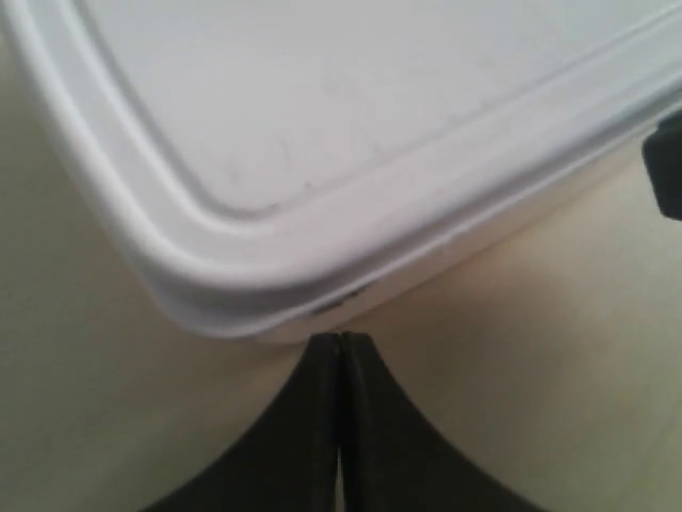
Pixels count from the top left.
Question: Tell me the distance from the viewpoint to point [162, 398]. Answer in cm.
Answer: 13.3 cm.

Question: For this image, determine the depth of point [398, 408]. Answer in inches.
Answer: 3.3 in.

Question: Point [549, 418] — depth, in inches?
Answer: 5.2 in.

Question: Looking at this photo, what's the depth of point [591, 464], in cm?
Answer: 12.8 cm.

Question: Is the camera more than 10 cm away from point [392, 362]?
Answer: Yes.

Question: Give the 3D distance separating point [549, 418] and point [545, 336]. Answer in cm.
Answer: 2.1 cm.

